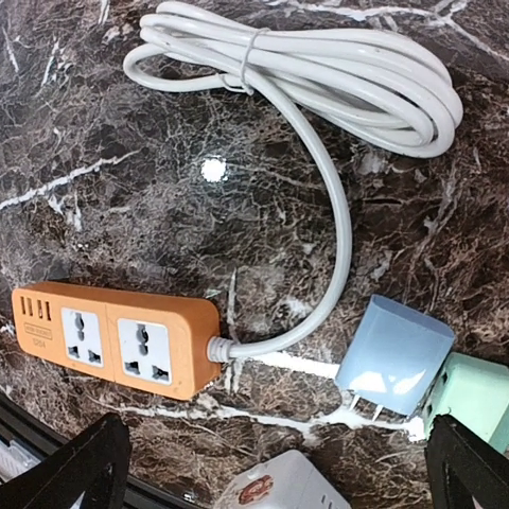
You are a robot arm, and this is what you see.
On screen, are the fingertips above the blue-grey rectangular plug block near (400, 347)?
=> no
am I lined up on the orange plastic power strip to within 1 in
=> no
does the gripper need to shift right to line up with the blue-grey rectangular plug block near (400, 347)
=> yes
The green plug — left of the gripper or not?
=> no
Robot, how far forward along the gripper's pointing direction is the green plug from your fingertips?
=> about 1.3 in
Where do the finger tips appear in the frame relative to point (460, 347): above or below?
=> below
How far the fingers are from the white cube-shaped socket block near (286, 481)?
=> about 3.6 in
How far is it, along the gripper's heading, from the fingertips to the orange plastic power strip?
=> about 3.2 in
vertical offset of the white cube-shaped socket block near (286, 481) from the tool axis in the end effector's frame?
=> down by 3.3 in
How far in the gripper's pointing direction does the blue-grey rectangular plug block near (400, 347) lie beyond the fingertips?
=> about 2.1 in
